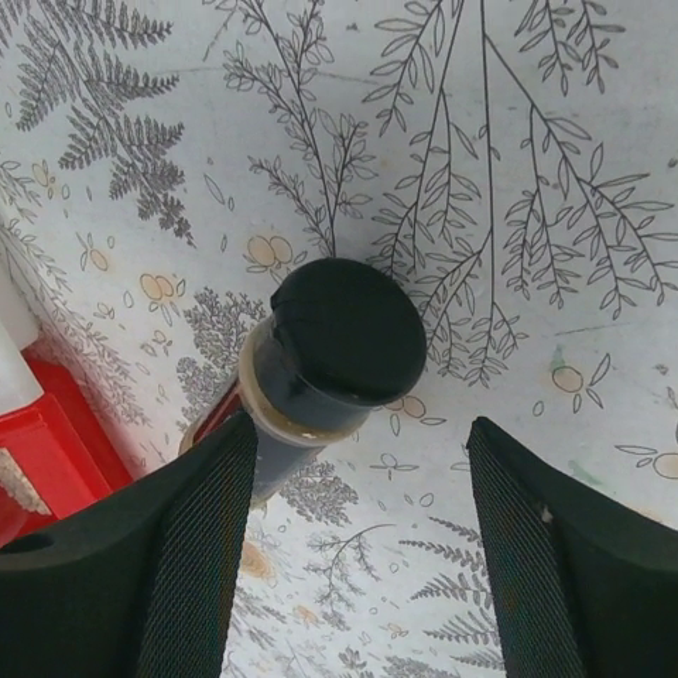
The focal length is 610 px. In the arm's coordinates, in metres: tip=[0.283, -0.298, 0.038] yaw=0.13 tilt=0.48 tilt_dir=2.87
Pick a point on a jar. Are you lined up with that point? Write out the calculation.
Jar: at (331, 360)
Where the gripper would land: (365, 419)
Error right in the picture: about -0.008 m
Error up in the picture: about 0.018 m
Picture right, in the arm's axes = (cos(yaw), sin(yaw)) = (cos(0.13), sin(0.13)) = (0.992, 0.130)
Picture up, in the arm's axes = (-sin(yaw), cos(yaw)) = (-0.130, 0.992)
Move = error right * picture right + error up * picture up = -0.008 * (0.992, 0.130) + 0.018 * (-0.130, 0.992) = (-0.010, 0.017) m
Goal = tip + move = (0.283, -0.298) + (-0.010, 0.017) = (0.273, -0.281) m
Distance to move = sqrt((-0.010)^2 + 0.017^2) = 0.01972 m
Lined up (within 0.02 m)? 0.01972 < 0.02, so yes
